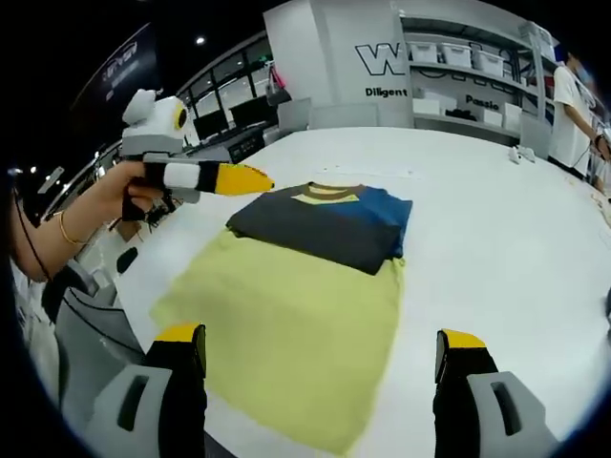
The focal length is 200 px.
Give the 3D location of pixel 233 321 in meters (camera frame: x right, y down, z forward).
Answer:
(-0.107, 0.106, 0.229)

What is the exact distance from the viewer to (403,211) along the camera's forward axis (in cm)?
32.3

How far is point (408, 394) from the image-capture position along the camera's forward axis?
0.131 meters

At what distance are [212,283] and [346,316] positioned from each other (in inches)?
8.35

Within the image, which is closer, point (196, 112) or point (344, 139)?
point (344, 139)

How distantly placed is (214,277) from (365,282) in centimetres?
23.3

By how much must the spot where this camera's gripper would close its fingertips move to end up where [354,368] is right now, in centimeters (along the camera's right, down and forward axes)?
(2.6, 7.1, 3.7)

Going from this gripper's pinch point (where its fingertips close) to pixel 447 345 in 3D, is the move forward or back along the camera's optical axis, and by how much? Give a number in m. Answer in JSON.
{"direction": "back", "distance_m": 0.055}

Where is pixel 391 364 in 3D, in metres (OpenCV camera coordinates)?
(0.074, 0.122, 0.160)

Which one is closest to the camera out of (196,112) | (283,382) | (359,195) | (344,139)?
(283,382)

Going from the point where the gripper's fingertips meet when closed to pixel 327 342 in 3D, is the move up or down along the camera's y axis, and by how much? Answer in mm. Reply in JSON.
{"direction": "down", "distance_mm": 53}

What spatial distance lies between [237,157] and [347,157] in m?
1.921

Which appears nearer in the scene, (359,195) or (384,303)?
(384,303)

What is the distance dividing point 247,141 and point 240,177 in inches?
93.43

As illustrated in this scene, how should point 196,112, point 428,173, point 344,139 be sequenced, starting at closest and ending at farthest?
point 428,173, point 344,139, point 196,112

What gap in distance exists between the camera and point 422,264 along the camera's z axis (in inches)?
9.49

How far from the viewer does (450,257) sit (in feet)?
0.778

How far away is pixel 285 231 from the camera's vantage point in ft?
1.119

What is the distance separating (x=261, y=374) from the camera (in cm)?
17.3

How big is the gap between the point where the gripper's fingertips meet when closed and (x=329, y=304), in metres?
0.102

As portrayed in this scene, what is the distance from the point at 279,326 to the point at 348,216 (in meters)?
0.213

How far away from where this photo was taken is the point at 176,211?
1.912ft

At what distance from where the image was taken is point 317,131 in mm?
1011

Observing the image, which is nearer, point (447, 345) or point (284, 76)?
point (447, 345)

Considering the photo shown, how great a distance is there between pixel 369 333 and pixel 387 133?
0.857 metres

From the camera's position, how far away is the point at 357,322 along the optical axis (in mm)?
203

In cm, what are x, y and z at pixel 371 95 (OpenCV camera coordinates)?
(69.6, -180.8, 200.3)
